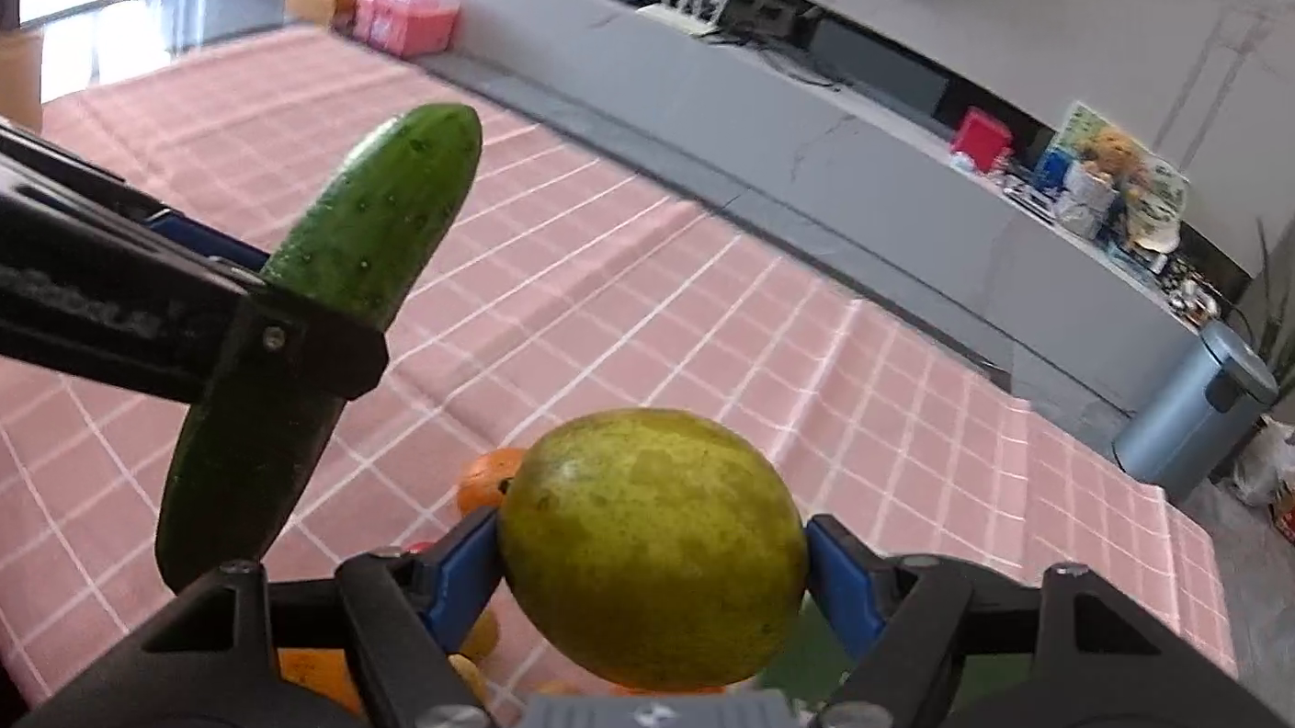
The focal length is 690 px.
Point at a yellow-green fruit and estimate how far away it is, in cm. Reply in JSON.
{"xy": [654, 551], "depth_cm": 10.7}
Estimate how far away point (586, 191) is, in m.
0.574
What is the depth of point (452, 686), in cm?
6.2
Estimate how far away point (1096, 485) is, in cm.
48.7
